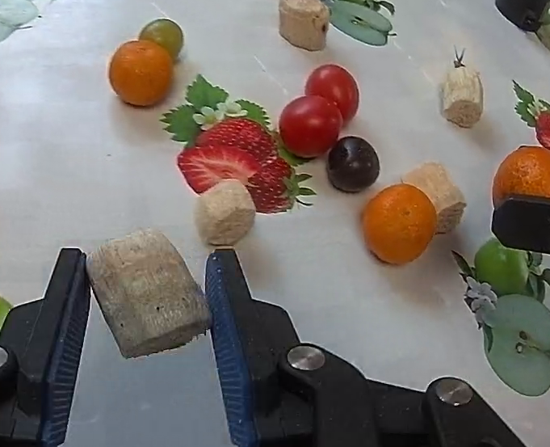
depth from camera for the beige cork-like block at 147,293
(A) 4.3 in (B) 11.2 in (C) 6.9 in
(A)
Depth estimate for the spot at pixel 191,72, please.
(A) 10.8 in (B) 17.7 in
(A)
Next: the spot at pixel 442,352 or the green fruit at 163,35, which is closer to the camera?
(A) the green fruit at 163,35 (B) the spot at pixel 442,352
(B)
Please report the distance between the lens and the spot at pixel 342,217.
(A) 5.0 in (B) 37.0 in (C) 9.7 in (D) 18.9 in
(C)
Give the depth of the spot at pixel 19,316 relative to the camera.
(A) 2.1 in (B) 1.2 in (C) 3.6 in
(C)
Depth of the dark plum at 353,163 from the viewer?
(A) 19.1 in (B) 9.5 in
(B)
